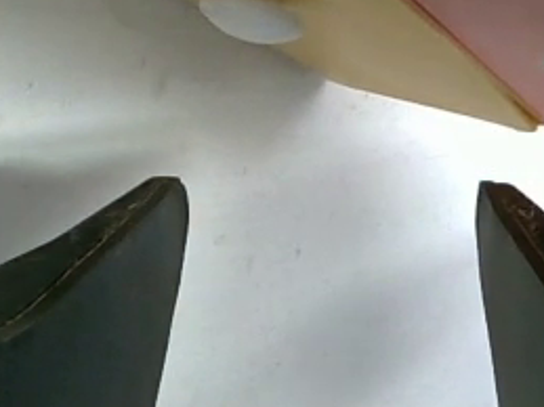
Input: Let me know the depth of the spot at pixel <206, 231>. Use millimeters. Roughly is fine.
Output: 236 mm
Input: Say how far the spot at pixel <290, 129> is from the spot at pixel <3, 376>. Use millimeters. Roughly is fine.
Output: 180 mm
Input: In this picture, how far from the camera is the spot at pixel <540, 147>? Use millimeters. Roughly is fine.
Output: 440 mm
Input: Of the two, the spot at pixel <3, 376> and the spot at pixel <290, 129>, which is closest to the camera?
Output: the spot at pixel <3, 376>
Input: Less than 500 mm between the lens and the spot at pixel <202, 177>?
Output: yes
Input: Is the camera more than 200 mm away from the spot at pixel <64, 399>?
Output: no
